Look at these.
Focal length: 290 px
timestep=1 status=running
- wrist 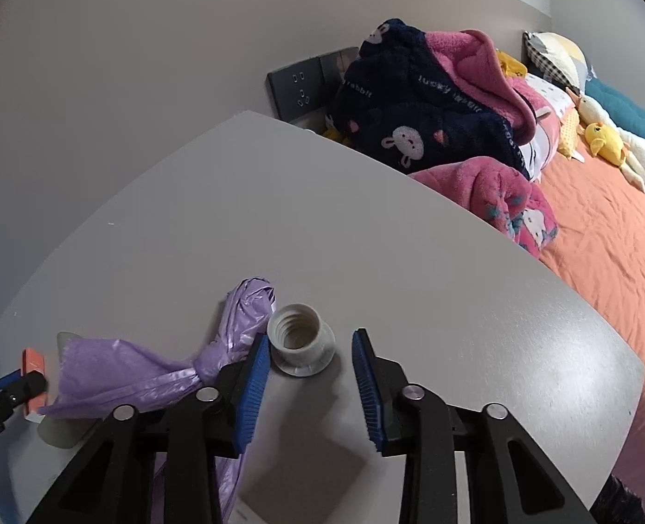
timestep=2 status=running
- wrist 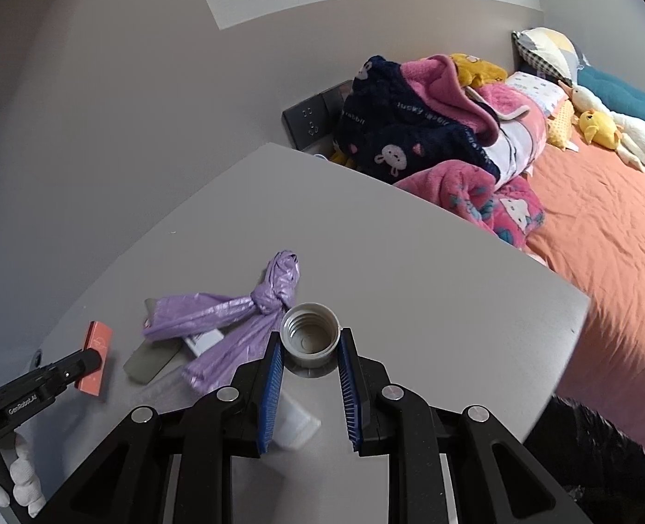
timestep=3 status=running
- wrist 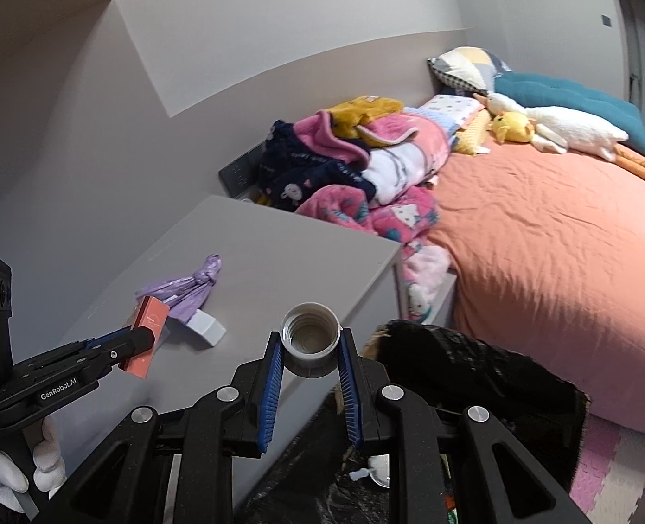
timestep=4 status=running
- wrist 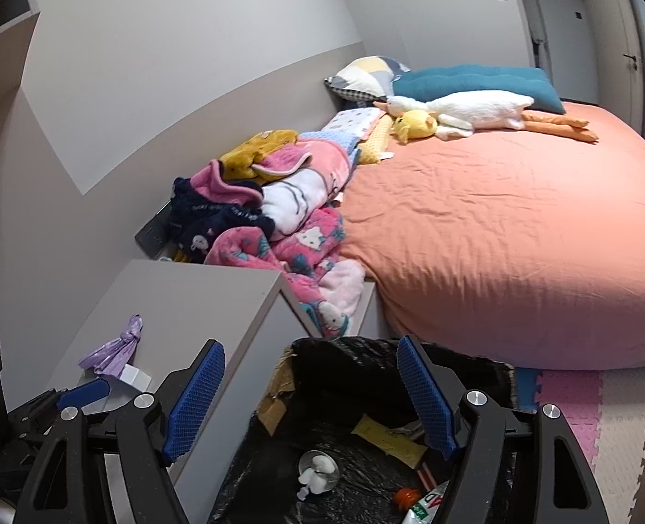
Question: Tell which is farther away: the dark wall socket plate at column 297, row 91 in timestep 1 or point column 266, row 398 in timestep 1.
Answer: dark wall socket plate at column 297, row 91 in timestep 1

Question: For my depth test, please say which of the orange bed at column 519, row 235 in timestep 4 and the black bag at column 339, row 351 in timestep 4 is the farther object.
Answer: orange bed

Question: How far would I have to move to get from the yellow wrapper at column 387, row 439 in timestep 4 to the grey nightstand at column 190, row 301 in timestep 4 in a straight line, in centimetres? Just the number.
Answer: 40.3

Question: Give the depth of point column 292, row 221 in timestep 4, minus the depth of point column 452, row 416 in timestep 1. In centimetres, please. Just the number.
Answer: 67.8

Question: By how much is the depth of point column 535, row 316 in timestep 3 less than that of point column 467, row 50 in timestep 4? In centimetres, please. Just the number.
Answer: 115.9

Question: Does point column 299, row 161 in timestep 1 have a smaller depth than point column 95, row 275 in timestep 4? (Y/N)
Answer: Y

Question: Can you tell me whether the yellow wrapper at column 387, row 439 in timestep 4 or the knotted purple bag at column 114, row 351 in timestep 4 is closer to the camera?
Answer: knotted purple bag

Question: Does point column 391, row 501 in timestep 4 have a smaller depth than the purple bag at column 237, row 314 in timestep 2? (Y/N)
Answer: N

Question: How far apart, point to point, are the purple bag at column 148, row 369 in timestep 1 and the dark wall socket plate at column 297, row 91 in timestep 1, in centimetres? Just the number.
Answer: 39.0

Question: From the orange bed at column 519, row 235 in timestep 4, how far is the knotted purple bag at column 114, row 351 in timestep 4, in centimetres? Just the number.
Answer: 93.8

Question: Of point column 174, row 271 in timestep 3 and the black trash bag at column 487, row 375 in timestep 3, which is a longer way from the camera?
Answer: point column 174, row 271 in timestep 3

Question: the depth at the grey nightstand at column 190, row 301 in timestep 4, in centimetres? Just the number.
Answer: 40.9

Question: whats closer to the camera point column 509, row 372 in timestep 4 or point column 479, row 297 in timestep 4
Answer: point column 509, row 372 in timestep 4

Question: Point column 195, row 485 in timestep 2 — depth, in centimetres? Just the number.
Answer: 4.0

